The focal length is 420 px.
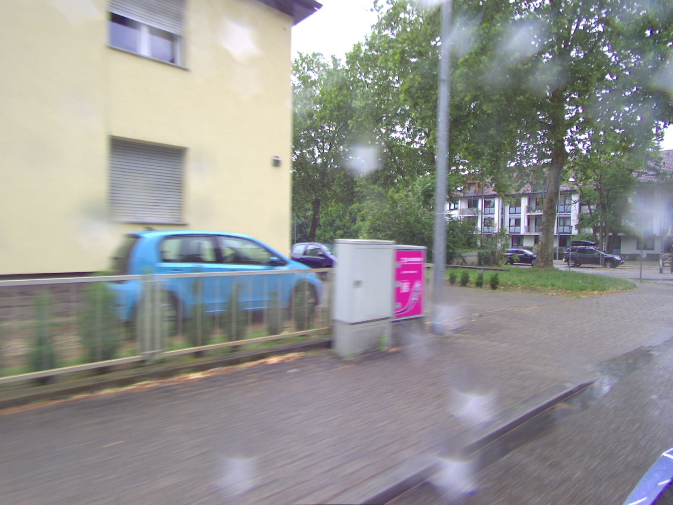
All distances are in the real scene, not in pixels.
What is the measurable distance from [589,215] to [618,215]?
4.53 meters

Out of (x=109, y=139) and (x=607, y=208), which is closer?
(x=109, y=139)

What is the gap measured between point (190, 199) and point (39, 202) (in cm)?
250

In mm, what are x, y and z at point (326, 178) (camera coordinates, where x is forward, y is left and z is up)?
(37400, 897, 6382)

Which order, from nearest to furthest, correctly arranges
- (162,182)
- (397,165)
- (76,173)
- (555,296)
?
(76,173)
(162,182)
(555,296)
(397,165)

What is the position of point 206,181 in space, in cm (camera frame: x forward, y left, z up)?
(868, 270, 143)

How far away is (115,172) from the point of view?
7814mm

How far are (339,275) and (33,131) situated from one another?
557cm

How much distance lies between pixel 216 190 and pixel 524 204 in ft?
190

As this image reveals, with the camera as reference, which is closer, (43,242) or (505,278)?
(43,242)

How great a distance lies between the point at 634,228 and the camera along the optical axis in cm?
4385

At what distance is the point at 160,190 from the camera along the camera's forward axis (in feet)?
27.4

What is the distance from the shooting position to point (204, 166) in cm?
862

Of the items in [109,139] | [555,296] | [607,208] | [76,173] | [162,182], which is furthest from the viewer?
[607,208]

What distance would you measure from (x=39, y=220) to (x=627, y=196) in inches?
1920

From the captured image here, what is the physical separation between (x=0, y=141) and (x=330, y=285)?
18.3ft

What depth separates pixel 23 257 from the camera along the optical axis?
22.1 feet

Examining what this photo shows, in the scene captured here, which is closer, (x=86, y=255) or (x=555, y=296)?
(x=86, y=255)

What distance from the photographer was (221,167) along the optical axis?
29.3 ft

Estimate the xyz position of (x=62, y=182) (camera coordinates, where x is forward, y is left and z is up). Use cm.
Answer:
(704, 458, 112)

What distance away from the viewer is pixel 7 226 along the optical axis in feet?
21.6

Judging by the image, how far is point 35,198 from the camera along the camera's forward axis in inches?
268

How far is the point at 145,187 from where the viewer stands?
8183 millimetres
